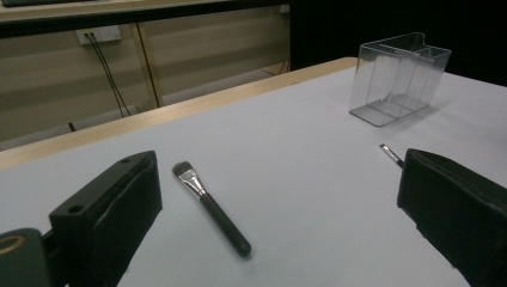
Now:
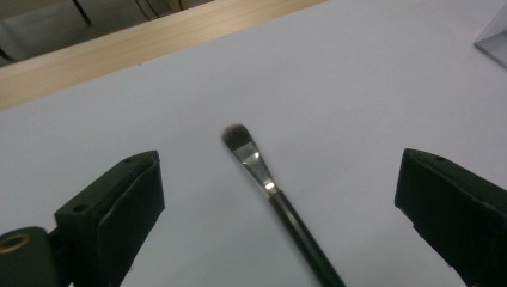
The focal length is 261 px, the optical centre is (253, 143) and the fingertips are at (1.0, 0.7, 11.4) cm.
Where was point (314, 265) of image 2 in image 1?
[228, 235]
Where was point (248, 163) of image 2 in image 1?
[188, 181]
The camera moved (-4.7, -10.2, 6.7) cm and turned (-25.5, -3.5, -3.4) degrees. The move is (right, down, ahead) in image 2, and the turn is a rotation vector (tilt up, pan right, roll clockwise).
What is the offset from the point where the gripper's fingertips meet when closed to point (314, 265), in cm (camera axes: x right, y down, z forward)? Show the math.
Match in image 1: (228, 235)
Lens distortion: small
Without the rotation = (228, 235) rotated by (25.5, 3.5, 3.4) degrees = (243, 114)
Shift in y = 114 - 265 = -151 px
Pixels from centre = 114 - 143 = -29 px
Depth = (focal length * move down - pixels from centre * move ahead) / shift = (261 * (-10.2) - (-29) * 6.7) / (-151) = (-2662.2 - (-194.3)) / (-151) = -2467.9 / (-151) = 16.3 cm
Right of the camera = (x - centre x) * depth / focal length = (314 - 253) * 16.3 / 261 = 3.8 cm
Down from the camera = (y - centre y) * depth / focal length = (265 - 143) * 16.3 / 261 = 7.6 cm
From the fingertips = (right, down, depth) - fingertips = (3.8, 7.6, 16.3) - (1.0, 0.7, 11.4) = (2.8, 6.9, 4.9) cm
If I closed now, would that point be between the fingertips? no
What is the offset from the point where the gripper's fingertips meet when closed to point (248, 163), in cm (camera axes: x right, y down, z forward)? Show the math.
Match in image 1: (188, 181)
Lens distortion: small
Without the rotation = (188, 181) rotated by (25.5, 3.5, 3.4) degrees = (204, 59)
Shift in y = 59 - 163 = -104 px
Pixels from centre = 59 - 143 = -84 px
Depth = (focal length * move down - pixels from centre * move ahead) / shift = (261 * (-10.2) - (-84) * 6.7) / (-104) = (-2662.2 - (-562.8)) / (-104) = -2099.4 / (-104) = 20.2 cm
Right of the camera = (x - centre x) * depth / focal length = (248 - 253) * 20.2 / 261 = -0.4 cm
Down from the camera = (y - centre y) * depth / focal length = (163 - 143) * 20.2 / 261 = 1.5 cm
From the fingertips = (right, down, depth) - fingertips = (-0.4, 1.5, 20.2) - (1.0, 0.7, 11.4) = (-1.4, 0.8, 8.8) cm
If I closed now, would that point be between the fingertips? no
